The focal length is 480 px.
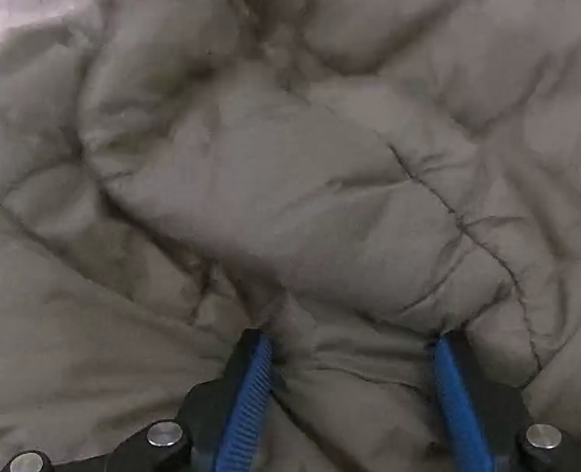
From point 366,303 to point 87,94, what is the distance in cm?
10.0

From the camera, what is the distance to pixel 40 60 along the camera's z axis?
136mm

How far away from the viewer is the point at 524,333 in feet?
0.35

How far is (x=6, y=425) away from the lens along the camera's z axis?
0.284 feet

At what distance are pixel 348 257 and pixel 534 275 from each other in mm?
49

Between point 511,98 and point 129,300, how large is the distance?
0.13m

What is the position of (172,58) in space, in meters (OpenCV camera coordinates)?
(-0.036, -0.052, 0.132)

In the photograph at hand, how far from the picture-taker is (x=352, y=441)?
0.335 feet

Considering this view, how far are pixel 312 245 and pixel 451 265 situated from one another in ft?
0.11

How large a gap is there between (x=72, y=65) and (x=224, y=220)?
7.6 centimetres

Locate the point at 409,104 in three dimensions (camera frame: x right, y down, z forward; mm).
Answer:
(34, -38, 133)

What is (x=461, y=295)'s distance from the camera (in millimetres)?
109

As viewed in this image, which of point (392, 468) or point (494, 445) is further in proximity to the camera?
point (392, 468)

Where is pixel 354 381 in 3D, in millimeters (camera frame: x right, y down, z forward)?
(15, 35, 110)

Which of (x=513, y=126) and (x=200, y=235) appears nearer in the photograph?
(x=200, y=235)

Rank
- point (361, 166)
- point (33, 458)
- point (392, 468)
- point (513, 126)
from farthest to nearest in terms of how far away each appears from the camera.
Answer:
point (513, 126)
point (361, 166)
point (392, 468)
point (33, 458)

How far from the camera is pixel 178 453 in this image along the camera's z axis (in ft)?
0.24

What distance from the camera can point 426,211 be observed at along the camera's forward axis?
0.11m

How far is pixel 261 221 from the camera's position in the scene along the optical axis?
4.48 inches

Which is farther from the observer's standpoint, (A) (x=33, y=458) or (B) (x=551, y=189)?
(B) (x=551, y=189)

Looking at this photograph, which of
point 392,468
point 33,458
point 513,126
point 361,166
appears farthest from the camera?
point 513,126

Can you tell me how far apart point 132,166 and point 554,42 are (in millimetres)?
137

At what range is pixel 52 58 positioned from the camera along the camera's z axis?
0.443 ft
